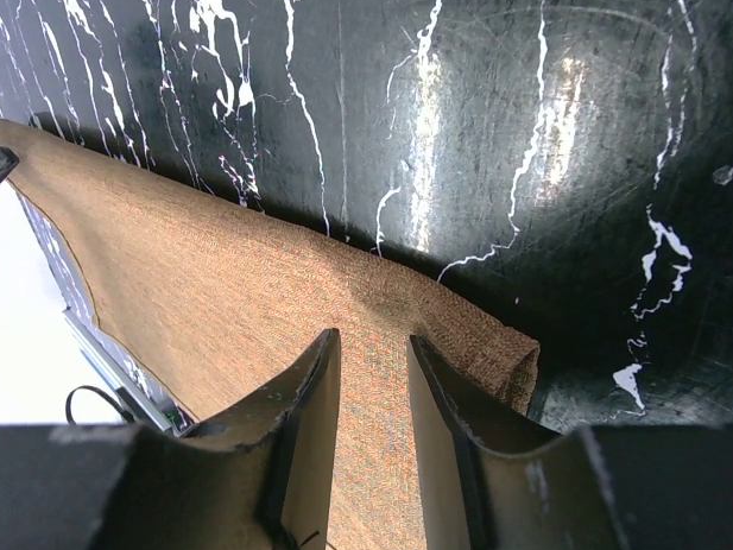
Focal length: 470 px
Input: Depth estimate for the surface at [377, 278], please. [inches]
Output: 5.6 in
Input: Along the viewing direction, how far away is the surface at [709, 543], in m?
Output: 0.028 m
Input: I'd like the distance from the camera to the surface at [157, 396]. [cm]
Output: 49.2 cm
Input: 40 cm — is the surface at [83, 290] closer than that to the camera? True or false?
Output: False
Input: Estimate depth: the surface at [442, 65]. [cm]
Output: 10.6 cm
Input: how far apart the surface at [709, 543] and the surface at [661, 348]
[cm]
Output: 7.9 cm
